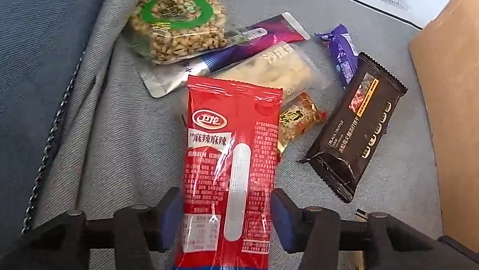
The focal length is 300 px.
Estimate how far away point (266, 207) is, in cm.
18.0
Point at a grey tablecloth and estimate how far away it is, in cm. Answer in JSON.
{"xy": [124, 144], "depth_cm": 18.5}
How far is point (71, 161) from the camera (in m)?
0.155
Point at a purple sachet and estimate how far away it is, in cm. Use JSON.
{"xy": [256, 43], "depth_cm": 24.9}
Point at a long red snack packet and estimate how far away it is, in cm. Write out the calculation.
Pixel: (230, 160)
Opposite edges: (184, 175), (274, 182)
Size in pixels = √((274 − 184)² + (182 − 175)²) = 90 px
Real size ≈ 5.6 cm
Distance = focal length × real size ÷ size in pixels = 300 × 5.6 ÷ 90 = 18.7 cm
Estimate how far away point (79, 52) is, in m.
0.173
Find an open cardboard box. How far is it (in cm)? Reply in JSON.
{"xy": [477, 103], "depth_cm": 20.2}
